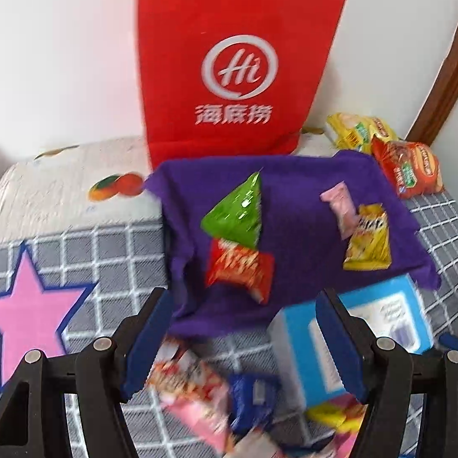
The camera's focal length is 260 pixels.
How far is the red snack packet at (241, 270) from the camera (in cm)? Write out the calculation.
True size ≈ 6.7 cm
Endpoints: (209, 260), (271, 281)
Size in the image = √((271 − 209)² + (281 − 260)²) = 65 px
Depth = focal length × true size / size in the image = 260 × 6.7 / 65 = 26.8 cm
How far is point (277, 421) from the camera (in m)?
0.189
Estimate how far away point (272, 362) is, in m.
0.225
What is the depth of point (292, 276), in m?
0.279
